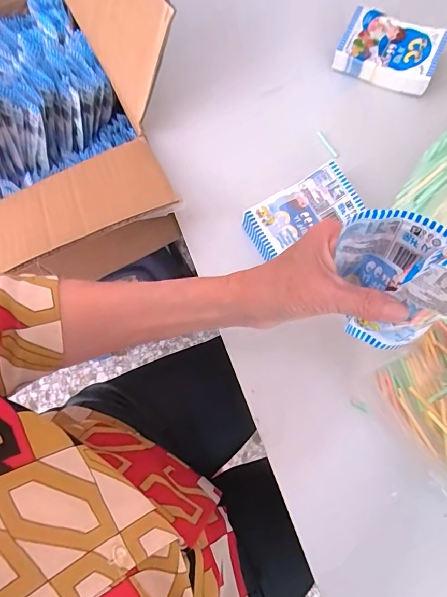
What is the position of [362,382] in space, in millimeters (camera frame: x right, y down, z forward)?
(125, 75, 354)

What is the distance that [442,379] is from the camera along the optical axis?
36.0cm

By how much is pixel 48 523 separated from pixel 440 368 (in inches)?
13.11

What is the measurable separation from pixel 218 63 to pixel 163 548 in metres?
1.292

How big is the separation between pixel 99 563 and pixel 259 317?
7.13 inches

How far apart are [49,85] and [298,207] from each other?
0.346 meters

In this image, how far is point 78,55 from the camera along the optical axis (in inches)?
20.02

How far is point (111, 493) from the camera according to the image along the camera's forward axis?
260mm

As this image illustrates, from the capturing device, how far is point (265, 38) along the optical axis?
3.997ft

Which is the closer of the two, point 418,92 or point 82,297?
point 82,297

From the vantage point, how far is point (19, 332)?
0.295 metres

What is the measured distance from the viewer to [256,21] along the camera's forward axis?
1.190 metres

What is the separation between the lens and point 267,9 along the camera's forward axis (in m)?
1.165

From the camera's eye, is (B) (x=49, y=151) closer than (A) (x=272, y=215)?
No

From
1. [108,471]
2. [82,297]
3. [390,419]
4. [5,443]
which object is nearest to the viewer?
[5,443]

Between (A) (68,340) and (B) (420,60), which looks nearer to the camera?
(A) (68,340)

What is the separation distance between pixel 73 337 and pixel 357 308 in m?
0.209

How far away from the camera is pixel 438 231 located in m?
0.232

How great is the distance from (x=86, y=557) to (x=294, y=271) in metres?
0.213

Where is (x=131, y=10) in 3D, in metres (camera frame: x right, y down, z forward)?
(-0.088, -0.276, 0.405)

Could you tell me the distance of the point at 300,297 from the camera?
0.273m

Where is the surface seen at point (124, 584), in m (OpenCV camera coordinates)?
(-0.058, 0.166, 0.227)

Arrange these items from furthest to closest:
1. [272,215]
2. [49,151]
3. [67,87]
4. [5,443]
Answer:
[49,151], [67,87], [272,215], [5,443]
